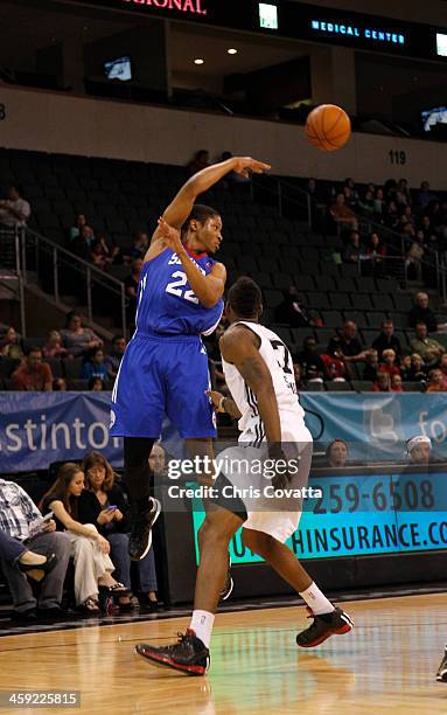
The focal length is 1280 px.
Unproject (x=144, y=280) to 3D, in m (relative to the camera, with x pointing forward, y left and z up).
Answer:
(7.00, 0.43, 0.42)

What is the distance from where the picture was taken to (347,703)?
509cm

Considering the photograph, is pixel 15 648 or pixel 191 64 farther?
pixel 191 64

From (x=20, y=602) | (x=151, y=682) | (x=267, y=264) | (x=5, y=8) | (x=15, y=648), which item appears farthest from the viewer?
(x=5, y=8)

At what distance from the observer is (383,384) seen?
16562 millimetres

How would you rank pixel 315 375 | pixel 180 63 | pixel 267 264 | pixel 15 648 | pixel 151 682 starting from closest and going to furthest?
pixel 151 682, pixel 15 648, pixel 315 375, pixel 267 264, pixel 180 63

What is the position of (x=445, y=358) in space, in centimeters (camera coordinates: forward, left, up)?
(1823, -316, -1)

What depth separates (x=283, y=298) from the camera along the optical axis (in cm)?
2030

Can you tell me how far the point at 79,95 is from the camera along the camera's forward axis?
2459 cm

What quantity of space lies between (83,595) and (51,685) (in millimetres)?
4210

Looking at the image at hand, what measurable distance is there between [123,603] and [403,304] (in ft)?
44.2

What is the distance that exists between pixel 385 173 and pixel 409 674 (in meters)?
23.7

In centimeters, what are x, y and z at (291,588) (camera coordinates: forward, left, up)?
(1127, -60, -203)

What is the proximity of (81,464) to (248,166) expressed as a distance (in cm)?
541

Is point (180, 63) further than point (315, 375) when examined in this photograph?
Yes

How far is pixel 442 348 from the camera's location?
19812 mm

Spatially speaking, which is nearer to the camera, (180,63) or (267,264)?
(267,264)

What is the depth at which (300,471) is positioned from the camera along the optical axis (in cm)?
633

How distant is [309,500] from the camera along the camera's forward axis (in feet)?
37.4

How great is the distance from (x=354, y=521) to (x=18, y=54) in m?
20.1

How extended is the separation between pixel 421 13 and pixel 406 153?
328cm

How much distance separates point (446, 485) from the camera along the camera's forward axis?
12.5 metres

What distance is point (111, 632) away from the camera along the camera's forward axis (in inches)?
336
